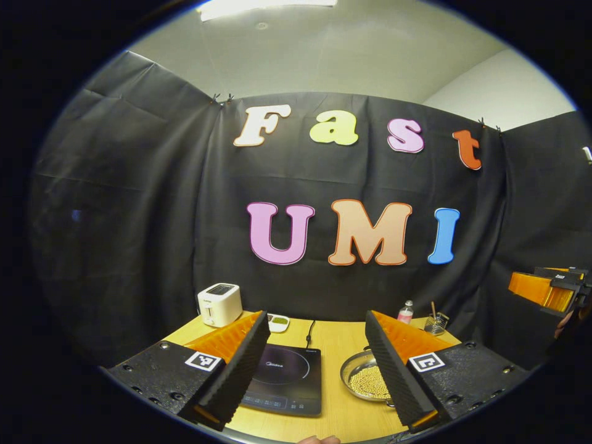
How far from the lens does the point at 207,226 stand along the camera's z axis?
89.9 cm

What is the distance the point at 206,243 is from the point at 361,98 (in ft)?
3.721

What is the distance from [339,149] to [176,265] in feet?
3.140

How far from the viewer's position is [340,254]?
2.573 ft

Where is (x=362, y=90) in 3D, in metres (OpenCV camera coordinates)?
(0.415, -1.016, 0.998)

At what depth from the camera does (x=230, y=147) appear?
2.965 feet

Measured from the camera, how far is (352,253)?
784 millimetres

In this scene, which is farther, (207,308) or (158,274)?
(158,274)

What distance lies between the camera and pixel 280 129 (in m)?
0.855

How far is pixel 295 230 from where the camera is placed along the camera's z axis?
2.697 ft

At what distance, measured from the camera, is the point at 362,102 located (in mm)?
784

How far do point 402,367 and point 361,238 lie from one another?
747 mm

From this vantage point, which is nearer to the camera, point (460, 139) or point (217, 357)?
point (217, 357)

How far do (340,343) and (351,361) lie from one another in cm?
21.4

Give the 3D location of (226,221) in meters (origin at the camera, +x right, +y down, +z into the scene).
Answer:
(-0.329, -0.006, 0.884)

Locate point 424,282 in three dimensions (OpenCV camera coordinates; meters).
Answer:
(0.591, 0.322, 0.735)

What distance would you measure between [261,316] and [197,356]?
0.248 feet

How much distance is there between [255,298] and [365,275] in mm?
518

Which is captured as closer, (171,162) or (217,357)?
(217,357)

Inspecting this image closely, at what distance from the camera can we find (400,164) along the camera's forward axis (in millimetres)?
749

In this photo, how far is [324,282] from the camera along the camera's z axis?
805 mm
